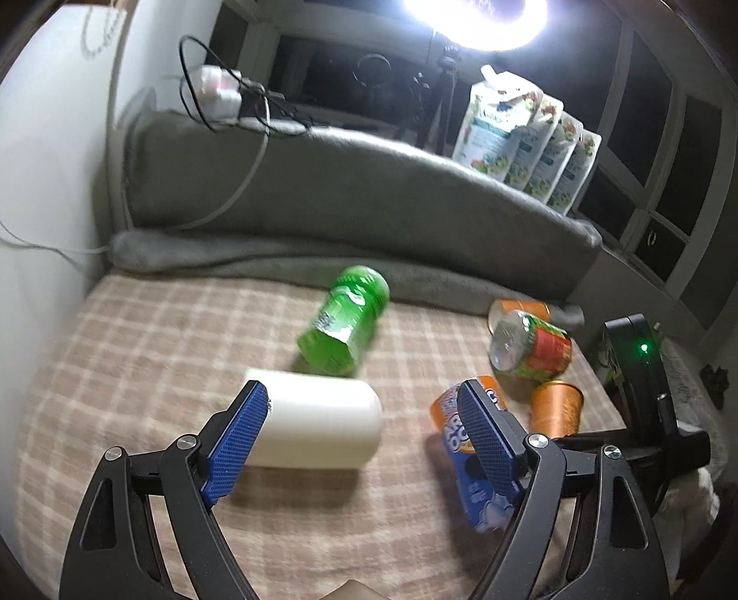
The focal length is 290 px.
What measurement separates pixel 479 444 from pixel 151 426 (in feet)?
0.783

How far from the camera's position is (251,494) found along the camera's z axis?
16.2 centimetres

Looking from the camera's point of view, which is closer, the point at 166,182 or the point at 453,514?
the point at 453,514

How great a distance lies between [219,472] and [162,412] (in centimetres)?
18.0

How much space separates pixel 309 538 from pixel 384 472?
0.085 m

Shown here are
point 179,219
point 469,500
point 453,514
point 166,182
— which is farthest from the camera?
point 179,219

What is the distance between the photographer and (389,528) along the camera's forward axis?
16.8 centimetres

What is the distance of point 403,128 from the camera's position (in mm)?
398

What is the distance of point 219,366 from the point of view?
240 mm

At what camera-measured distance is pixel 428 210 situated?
1.219 ft

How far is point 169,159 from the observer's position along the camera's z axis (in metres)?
0.268

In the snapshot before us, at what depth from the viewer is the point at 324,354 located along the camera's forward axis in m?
0.262

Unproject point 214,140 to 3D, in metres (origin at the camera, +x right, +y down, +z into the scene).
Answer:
(-0.187, -0.196, 0.270)

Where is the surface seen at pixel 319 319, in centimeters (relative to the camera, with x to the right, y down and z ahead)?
(-4.6, 1.8, 25.9)

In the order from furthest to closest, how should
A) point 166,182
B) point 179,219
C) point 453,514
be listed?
point 179,219 → point 166,182 → point 453,514

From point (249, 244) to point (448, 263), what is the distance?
0.291m

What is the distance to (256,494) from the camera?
0.537 feet

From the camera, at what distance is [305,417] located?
166mm

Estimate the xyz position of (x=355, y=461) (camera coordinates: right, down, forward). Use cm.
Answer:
(-0.9, 11.5, 18.0)

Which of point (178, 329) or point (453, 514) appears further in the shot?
point (178, 329)

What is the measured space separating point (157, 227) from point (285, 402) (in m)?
0.342

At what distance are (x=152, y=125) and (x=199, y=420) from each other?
36.0 cm
